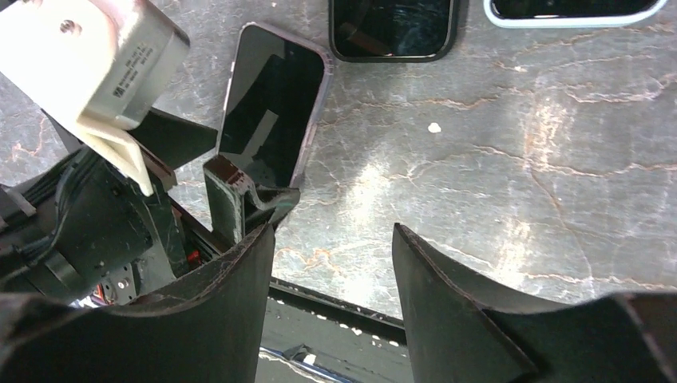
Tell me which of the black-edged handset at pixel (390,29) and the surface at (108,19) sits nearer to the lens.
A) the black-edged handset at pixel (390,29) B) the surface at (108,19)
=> B
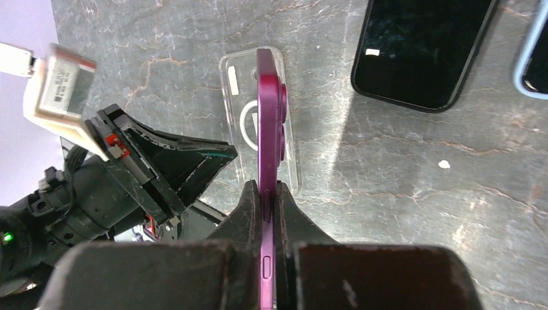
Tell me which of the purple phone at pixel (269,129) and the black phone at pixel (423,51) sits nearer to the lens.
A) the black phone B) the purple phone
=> B
